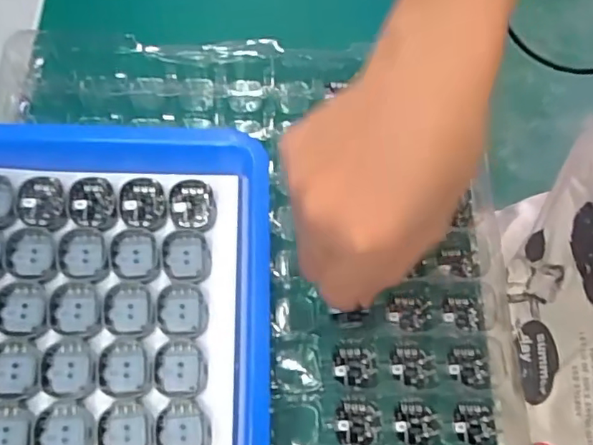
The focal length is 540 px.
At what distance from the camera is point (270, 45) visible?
0.348m

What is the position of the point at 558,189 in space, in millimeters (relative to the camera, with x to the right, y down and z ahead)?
(166, -20, 340)

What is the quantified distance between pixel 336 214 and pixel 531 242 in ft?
0.724

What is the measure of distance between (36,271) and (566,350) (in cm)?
31.7

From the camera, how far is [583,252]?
1.085 ft

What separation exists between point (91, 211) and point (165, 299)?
0.063 m

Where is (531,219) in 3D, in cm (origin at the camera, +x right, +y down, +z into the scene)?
(18.8, -0.1, 42.9)

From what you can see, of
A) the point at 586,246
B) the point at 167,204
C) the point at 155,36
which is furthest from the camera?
the point at 155,36

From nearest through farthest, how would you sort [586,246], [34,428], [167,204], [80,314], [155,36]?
[34,428] < [80,314] < [167,204] < [586,246] < [155,36]

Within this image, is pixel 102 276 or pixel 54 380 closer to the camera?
pixel 54 380

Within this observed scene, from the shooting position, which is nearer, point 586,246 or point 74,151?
point 74,151

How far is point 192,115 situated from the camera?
1.161 ft

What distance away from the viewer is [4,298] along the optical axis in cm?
26.3

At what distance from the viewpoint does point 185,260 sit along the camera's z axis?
0.918 ft

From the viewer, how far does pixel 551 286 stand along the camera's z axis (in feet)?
1.162

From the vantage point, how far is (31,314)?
0.262 meters

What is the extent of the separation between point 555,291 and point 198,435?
249 millimetres

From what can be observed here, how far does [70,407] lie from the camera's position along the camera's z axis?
0.799 ft

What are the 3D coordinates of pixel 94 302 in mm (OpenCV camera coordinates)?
(-102, 41, 267)

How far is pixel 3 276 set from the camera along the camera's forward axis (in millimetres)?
268

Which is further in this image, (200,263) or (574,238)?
(574,238)

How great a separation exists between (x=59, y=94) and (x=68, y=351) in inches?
6.97

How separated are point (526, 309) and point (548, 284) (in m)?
0.023
